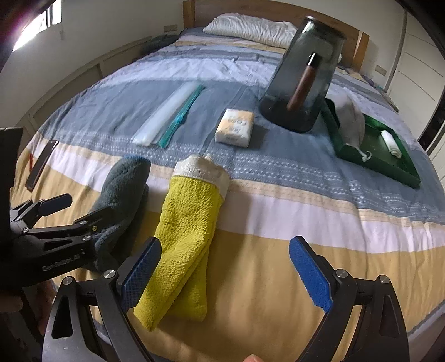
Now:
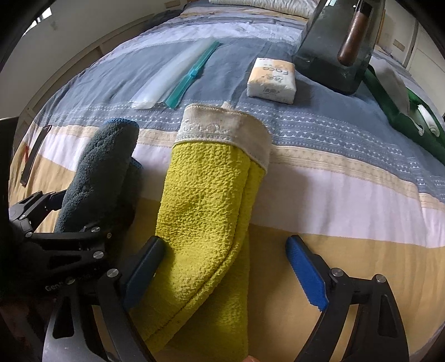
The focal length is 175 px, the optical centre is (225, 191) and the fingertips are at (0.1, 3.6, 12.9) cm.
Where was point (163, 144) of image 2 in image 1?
[157, 175]
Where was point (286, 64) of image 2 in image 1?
[247, 115]
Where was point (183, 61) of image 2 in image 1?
[173, 106]
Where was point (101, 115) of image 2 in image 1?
[107, 144]
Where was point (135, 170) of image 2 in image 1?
[146, 192]
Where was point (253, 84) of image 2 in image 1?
[219, 134]
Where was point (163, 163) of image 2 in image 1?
[157, 187]
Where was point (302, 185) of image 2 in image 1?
[244, 204]
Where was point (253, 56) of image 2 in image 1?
[227, 103]
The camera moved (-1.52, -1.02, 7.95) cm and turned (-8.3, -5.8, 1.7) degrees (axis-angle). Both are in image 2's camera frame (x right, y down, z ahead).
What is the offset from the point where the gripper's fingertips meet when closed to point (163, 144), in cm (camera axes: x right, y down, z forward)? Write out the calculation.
Match in image 1: (157, 175)
Lens distortion: too large to triangulate
Estimated depth ~ 14.6 cm
Right of the camera ~ -5.6 cm
Down from the camera ~ -4.1 cm
From the fingertips = (right, down, depth) - fingertips = (-5.6, -4.1, 14.6) - (0.1, 3.6, 12.9) = (-5.7, -7.7, 1.7) cm
Is that point where the fingertips would close? no
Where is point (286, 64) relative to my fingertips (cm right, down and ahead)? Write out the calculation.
Match in image 1: (247, 115)
Lens distortion: too large to triangulate
Estimated depth ~ 15.1 cm
Right of the camera ~ 6.9 cm
Down from the camera ~ -14.4 cm
From the fingertips = (right, down, depth) - fingertips = (6.9, -14.4, 15.1) - (0.1, 3.6, 12.9) = (6.8, -18.0, 2.2) cm
Is that point where the fingertips would close? no
